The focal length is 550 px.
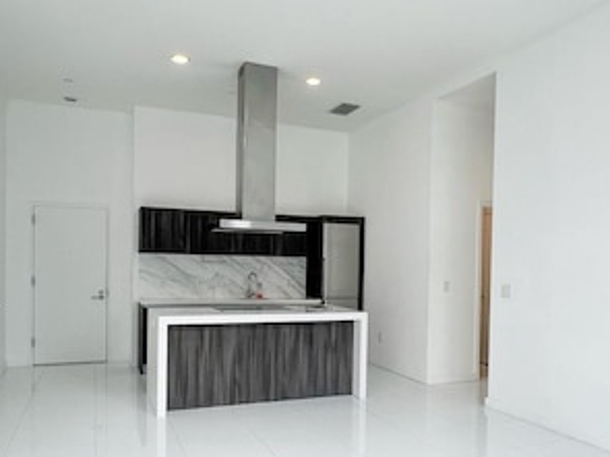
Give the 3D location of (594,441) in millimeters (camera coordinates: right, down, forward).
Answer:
(2029, 1499, 3617)

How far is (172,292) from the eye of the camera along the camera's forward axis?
6.66 m

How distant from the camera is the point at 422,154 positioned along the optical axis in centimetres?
590

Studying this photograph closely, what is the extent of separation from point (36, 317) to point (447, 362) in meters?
4.71

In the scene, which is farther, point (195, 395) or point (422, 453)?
point (195, 395)

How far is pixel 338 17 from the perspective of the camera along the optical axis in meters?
4.20

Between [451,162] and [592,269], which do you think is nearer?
[592,269]

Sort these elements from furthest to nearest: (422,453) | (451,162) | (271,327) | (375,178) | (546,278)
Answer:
(375,178)
(451,162)
(271,327)
(546,278)
(422,453)

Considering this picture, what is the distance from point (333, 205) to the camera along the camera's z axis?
24.5ft

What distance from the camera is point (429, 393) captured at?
204 inches

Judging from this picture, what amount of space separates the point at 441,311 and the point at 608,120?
103 inches

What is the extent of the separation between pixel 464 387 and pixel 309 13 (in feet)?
12.6

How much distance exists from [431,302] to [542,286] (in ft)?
5.33

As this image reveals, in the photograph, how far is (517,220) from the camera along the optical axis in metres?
4.48

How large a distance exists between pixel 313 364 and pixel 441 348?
1.55m

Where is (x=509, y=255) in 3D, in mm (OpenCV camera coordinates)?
(1738, 251, 4549)

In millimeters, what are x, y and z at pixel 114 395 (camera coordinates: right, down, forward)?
(-1752, 1582, 5011)

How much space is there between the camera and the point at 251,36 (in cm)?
456

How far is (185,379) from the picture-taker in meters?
4.55

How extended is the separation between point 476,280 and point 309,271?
2.17m

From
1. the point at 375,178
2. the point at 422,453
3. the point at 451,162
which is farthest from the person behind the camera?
the point at 375,178

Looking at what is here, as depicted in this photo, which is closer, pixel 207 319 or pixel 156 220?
pixel 207 319

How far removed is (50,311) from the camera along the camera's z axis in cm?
644
